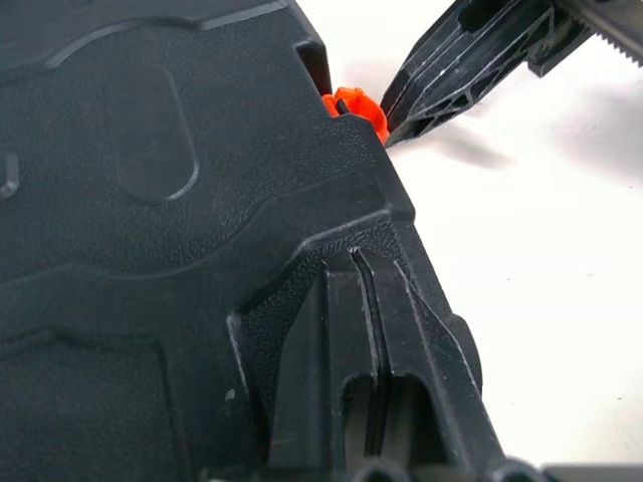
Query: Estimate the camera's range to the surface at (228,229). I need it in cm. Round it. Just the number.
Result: 10
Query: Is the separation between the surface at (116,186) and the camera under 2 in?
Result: no
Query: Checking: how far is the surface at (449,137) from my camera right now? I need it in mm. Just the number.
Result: 176
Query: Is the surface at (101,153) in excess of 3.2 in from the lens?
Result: yes
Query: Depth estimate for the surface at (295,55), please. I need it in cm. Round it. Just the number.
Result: 13
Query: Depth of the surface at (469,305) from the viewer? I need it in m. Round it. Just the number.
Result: 0.14
